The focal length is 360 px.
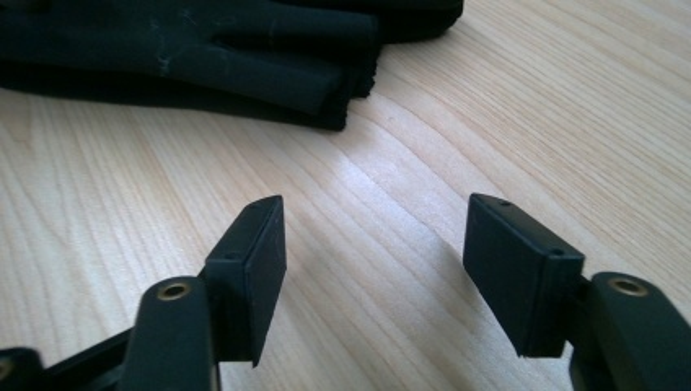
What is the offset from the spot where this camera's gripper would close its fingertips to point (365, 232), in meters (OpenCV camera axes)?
(-0.002, 0.006, 0.005)

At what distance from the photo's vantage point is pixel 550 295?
0.067m

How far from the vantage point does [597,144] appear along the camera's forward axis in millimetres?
133

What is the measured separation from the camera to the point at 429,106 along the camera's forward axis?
0.467 ft

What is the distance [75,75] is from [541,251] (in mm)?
188

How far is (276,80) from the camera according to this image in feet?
0.424

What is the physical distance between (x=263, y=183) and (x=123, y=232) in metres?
0.050

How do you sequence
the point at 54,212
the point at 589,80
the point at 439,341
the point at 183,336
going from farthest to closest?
the point at 589,80 → the point at 54,212 → the point at 439,341 → the point at 183,336

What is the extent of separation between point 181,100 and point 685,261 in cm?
18.8

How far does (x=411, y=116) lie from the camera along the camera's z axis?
0.140 metres

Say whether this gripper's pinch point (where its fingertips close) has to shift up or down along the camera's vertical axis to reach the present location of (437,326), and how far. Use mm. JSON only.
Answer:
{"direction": "down", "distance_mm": 32}

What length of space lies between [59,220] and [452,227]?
0.135 metres

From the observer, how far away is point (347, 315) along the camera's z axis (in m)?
0.106

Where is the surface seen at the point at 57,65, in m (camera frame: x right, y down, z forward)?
(-0.117, -0.053, 0.143)

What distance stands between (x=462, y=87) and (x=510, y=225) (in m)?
0.089

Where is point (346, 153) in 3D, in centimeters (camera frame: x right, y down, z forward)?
(0.1, -1.5, 13.2)

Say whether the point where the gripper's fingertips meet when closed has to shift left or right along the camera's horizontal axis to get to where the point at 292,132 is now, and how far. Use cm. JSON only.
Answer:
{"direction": "left", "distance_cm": 2.9}

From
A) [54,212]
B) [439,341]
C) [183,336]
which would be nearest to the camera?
[183,336]

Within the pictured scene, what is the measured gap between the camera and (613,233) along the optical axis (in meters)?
0.116

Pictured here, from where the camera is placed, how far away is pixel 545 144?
0.133 metres

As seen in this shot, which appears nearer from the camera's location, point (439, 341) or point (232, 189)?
point (439, 341)

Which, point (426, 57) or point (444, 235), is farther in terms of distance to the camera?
point (426, 57)

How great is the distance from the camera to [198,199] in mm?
125

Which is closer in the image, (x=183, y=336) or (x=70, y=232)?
(x=183, y=336)

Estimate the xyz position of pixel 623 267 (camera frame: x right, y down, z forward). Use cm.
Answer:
(8.7, 2.3, 11.0)

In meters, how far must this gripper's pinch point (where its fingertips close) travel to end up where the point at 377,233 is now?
0.008

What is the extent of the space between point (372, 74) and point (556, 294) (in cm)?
11.2
